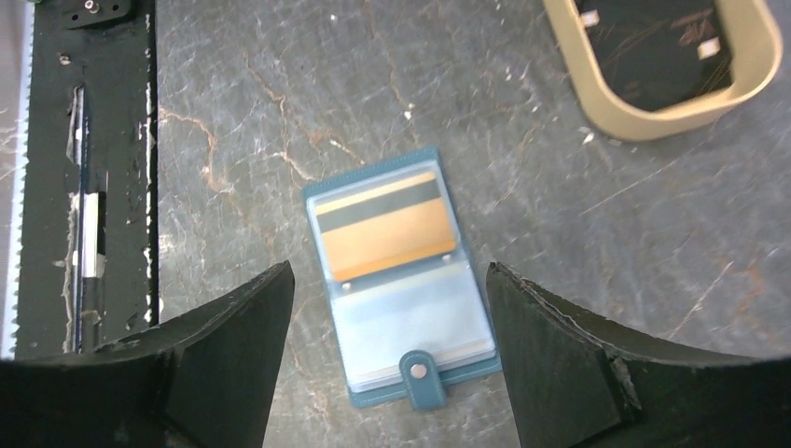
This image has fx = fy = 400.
is the card holder at (410,317) less than 60 mm across
True or false? False.
Which way, up or down in the image, would the black card have to slide to end up at the card holder at (410,317)? down
In the wrist camera image, does the black card need to be moved right or left to be at the card holder at (410,317)? left
